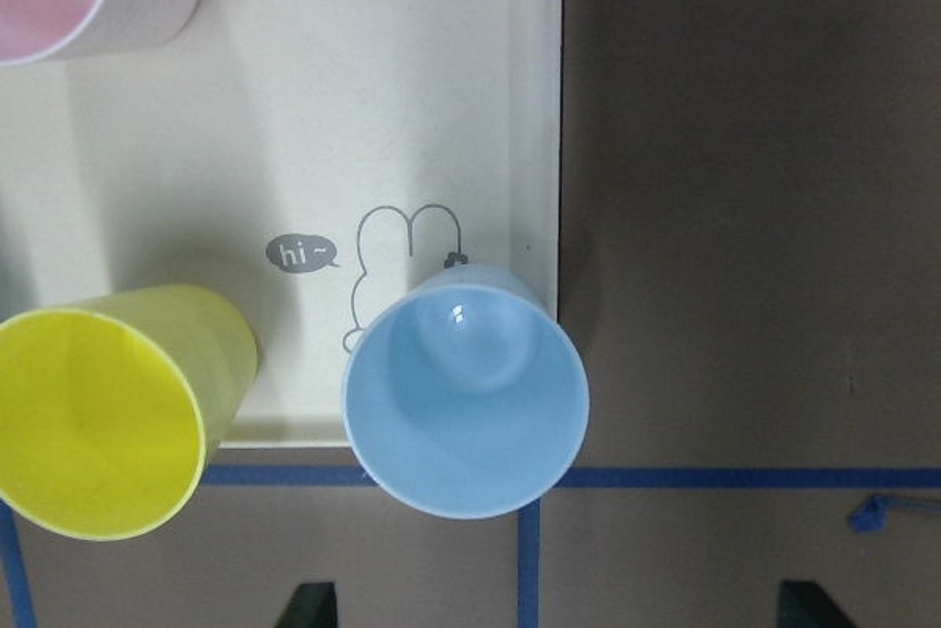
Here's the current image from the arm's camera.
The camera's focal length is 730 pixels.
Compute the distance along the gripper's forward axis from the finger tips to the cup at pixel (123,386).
12.3cm
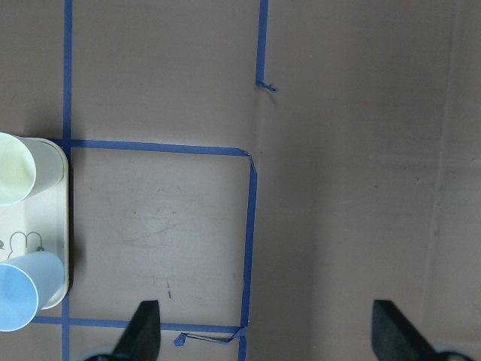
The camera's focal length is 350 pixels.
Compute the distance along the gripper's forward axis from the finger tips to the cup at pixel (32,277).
21.1cm
